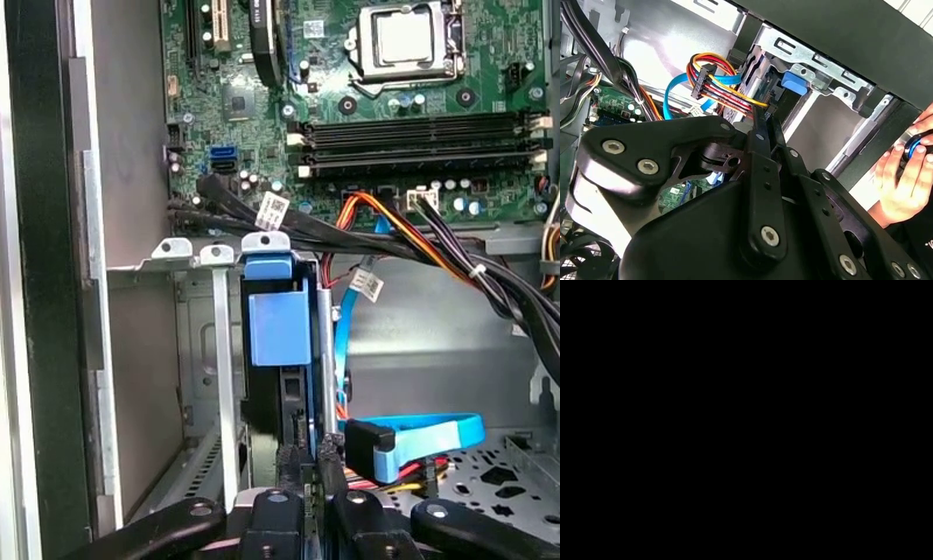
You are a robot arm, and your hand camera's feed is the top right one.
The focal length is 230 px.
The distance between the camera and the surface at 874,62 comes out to 132 mm.
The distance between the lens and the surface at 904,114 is 150 mm.
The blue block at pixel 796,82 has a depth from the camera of 145 mm.
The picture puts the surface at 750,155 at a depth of 99 mm.
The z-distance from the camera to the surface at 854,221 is 98 mm.
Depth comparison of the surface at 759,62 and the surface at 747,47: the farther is the surface at 759,62.
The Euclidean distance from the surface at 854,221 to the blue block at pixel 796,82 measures 87 mm.
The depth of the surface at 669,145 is 84 mm.
